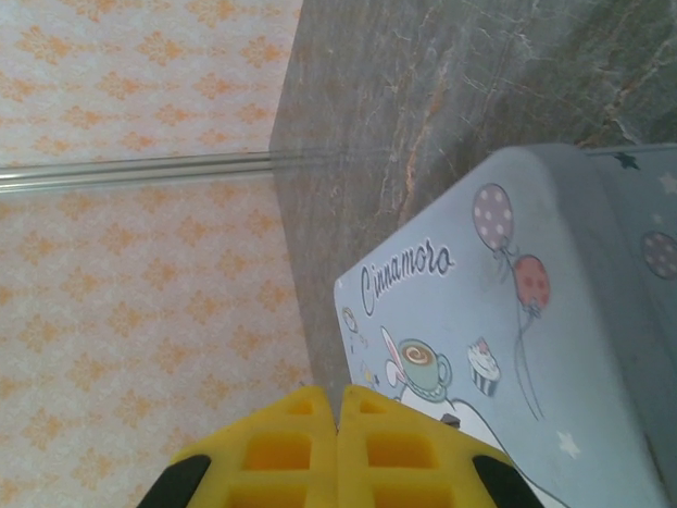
Prompt: The point at (x=629, y=250) is it farther from camera than the point at (x=258, y=246)?
Response: no

Prompt: At what distance from the camera does the point at (x=558, y=374) appear in mm?
Response: 96 millimetres

Prompt: What depth would a depth sensor at the camera report for the point at (x=502, y=220) in mm?
Response: 105 millimetres

Prompt: Taking depth into account, what's the distance between the point at (x=44, y=334) and the point at (x=629, y=250) in mm?
Response: 791 millimetres

Prompt: What's the depth of the point at (x=164, y=280) in this frame in mm?
Response: 737 millimetres

